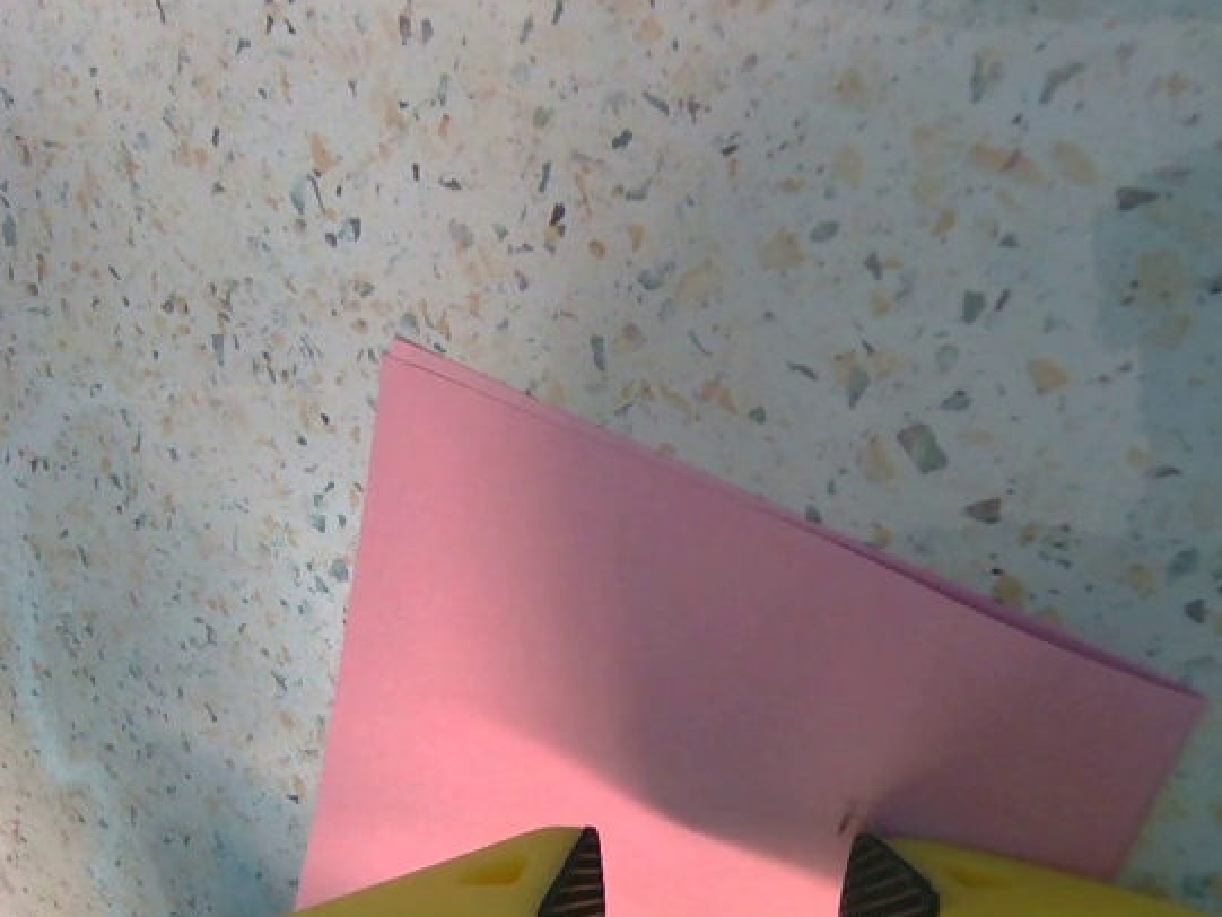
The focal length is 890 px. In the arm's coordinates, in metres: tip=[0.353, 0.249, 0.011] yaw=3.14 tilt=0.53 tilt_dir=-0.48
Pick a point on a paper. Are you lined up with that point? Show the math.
Paper: pixel (604, 640)
Going straight down, the gripper lands at: (759, 847)
Error right in the picture ≈ -0.019 m
Error up in the picture ≈ 0.021 m
Picture right, in the arm's axes = (cos(yaw), sin(yaw)) = (cos(3.14), sin(3.14)) = (-1.000, 0.002)
Picture up, in the arm's axes = (-sin(yaw), cos(yaw)) = (-0.002, -1.000)
Move = error right * picture right + error up * picture up = -0.019 * (-1.000, 0.002) + 0.021 * (-0.002, -1.000) = (0.019, -0.021) m
Goal = tip + move = (0.353, 0.249) + (0.019, -0.021) = (0.372, 0.228) m
Length of the move = sqrt(0.019^2 + (-0.021)^2) = 0.028 m
Lined up (within 0.02 m)? 0.028 >= 0.02, so no
